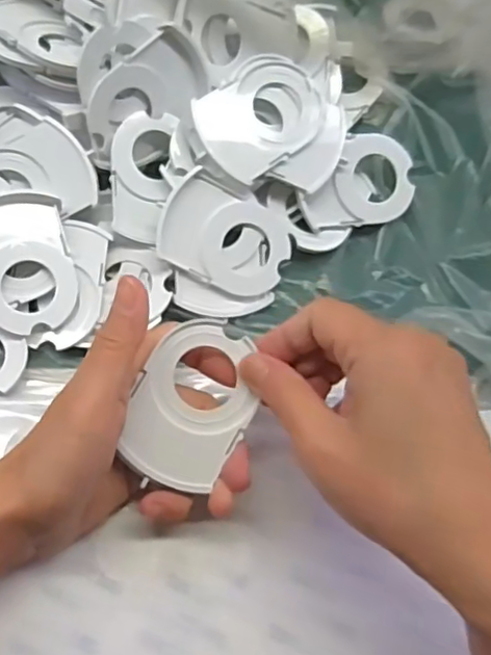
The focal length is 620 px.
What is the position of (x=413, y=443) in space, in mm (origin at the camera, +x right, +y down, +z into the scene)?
(55, 40, 231)

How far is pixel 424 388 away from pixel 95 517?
0.155m

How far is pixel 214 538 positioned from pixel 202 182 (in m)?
0.192

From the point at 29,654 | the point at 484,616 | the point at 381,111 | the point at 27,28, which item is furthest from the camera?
the point at 381,111

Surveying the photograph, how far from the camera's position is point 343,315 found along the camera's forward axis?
264 millimetres

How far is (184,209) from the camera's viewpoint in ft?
1.147

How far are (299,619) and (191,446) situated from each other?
3.72 inches

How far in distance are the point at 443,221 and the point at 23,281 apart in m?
0.262

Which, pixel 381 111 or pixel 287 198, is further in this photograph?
pixel 381 111

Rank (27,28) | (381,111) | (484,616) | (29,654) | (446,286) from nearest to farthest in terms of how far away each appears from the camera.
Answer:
(484,616)
(29,654)
(27,28)
(446,286)
(381,111)

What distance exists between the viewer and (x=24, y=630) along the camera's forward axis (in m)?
0.272

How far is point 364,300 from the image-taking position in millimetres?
385

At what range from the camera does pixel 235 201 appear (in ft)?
1.192

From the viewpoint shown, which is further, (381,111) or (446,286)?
(381,111)

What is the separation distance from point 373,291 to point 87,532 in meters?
0.215

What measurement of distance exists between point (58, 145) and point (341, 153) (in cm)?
16.6

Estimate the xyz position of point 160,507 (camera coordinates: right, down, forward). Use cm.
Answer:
(-4.0, 8.2, 28.1)

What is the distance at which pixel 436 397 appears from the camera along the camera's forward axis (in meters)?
0.240

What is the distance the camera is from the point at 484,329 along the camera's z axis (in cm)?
36.0

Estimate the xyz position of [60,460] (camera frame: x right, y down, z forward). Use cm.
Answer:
(-7.3, 5.3, 23.6)

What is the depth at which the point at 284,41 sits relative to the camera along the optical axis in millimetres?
402

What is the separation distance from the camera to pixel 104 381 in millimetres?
241

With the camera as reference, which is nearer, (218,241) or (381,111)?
(218,241)
